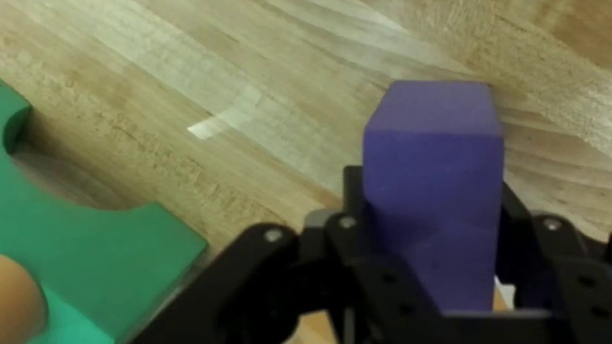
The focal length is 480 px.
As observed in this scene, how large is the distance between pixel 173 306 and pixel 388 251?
0.068m

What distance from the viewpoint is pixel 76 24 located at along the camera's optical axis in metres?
0.233

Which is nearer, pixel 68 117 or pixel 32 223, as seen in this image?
pixel 32 223

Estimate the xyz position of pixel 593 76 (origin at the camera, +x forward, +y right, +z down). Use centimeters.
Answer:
(17.5, 10.9, -3.6)

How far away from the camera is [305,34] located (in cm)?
20.3

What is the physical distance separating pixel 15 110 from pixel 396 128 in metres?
0.206

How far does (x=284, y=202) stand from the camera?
0.235m

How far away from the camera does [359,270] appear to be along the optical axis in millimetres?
98

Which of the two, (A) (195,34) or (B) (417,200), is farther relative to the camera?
(A) (195,34)

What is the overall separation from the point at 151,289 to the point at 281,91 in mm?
102

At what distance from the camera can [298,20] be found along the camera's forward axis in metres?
0.202

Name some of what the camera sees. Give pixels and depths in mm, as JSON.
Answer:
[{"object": "purple block", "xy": [432, 172], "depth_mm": 132}]

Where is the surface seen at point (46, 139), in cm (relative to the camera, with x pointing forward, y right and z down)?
(26.3, -13.7, -1.8)

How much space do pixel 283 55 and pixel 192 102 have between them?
0.170ft

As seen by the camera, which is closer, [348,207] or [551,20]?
[348,207]

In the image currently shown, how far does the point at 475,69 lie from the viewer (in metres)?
0.187

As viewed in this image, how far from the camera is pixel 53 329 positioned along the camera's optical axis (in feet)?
0.635

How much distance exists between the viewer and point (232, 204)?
0.244 m
